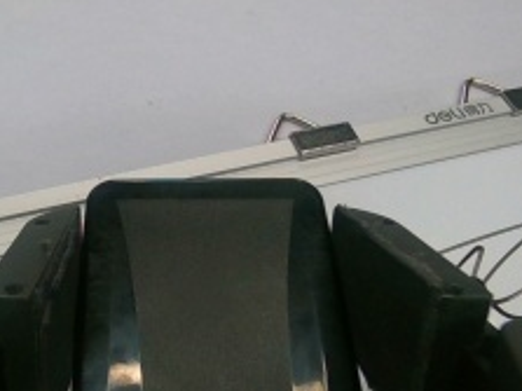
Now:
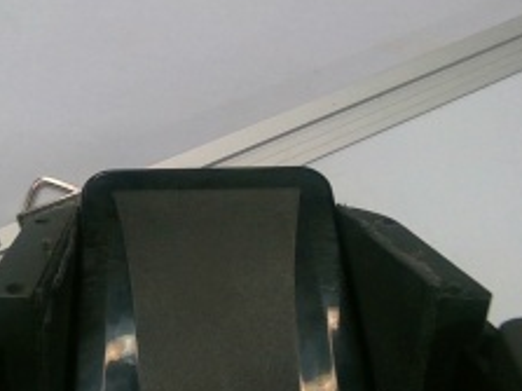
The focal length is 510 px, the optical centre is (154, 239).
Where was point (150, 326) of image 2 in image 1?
moved
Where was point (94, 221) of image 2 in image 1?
on the gripper
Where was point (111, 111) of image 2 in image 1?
[507, 40]
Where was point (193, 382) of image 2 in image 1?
moved
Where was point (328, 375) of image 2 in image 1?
moved
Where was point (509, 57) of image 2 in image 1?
out of view
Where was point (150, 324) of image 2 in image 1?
moved
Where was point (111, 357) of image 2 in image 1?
moved
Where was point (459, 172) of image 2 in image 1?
out of view
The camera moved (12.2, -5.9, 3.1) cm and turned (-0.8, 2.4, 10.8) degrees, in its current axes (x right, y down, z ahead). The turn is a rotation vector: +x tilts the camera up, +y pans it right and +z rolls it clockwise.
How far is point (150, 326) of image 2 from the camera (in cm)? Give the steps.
Match in image 1: it moved, so can't triangulate
Depth by eye ≈ 7.7 cm
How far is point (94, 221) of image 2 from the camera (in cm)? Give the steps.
Match in image 1: it moves with the camera, so can't triangulate
Depth by eye ≈ 8.7 cm
